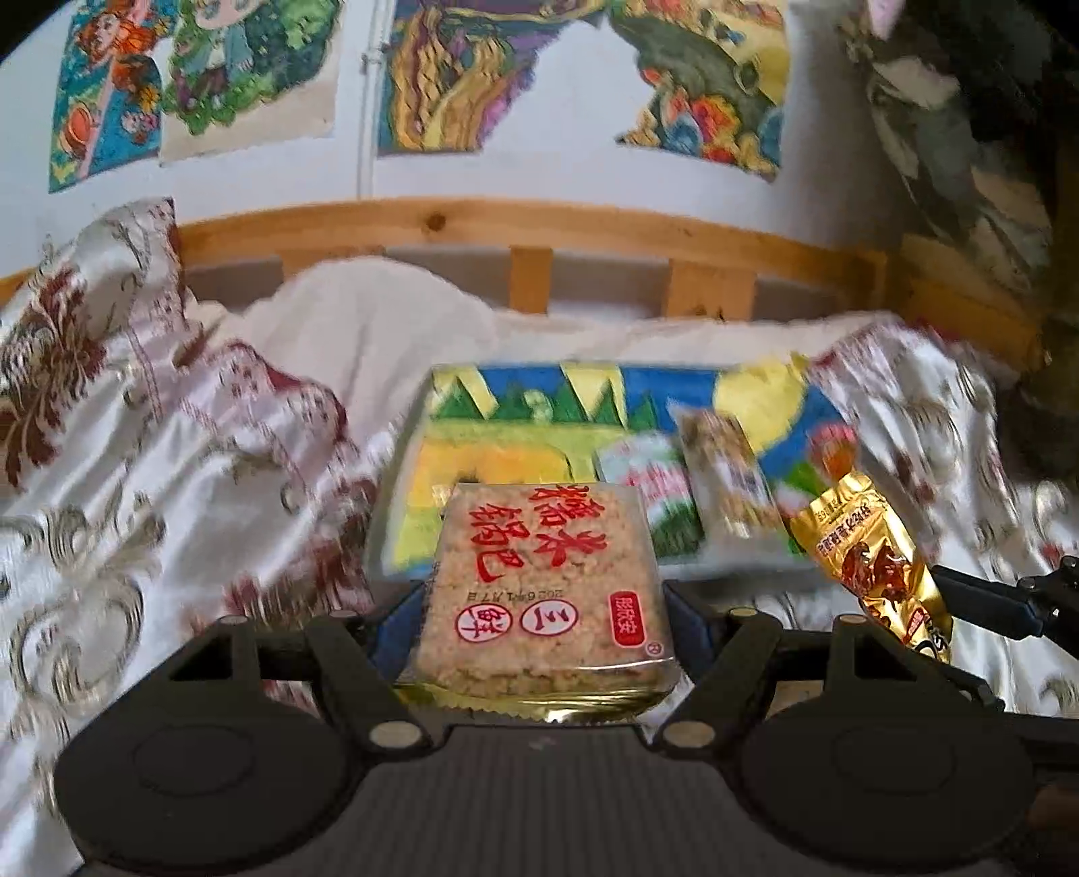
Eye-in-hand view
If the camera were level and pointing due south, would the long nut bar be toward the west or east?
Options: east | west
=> west
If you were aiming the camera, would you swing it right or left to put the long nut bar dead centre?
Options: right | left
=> right
